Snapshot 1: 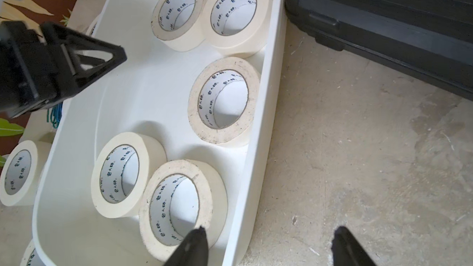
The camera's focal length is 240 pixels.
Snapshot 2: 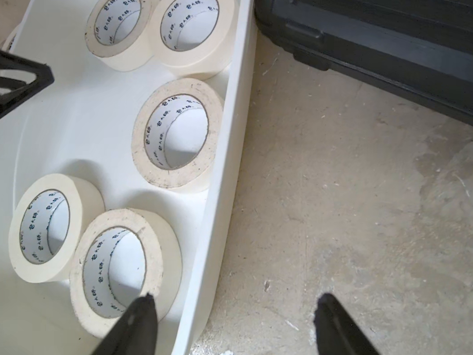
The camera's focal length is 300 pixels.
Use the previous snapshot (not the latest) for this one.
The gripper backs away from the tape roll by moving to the right.
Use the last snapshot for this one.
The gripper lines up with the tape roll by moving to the left.
